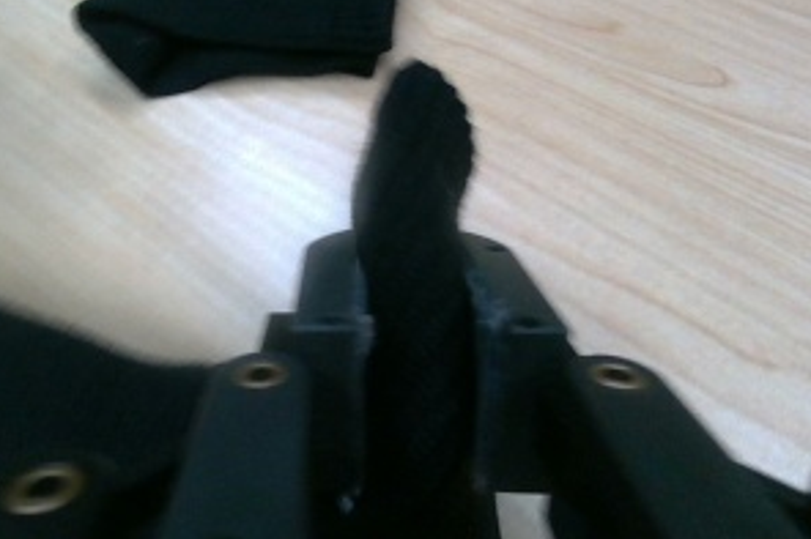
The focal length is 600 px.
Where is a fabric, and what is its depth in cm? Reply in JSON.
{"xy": [261, 1], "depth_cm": 20.2}
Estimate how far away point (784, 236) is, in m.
0.172
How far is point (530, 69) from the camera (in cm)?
20.8
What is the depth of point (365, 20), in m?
0.195
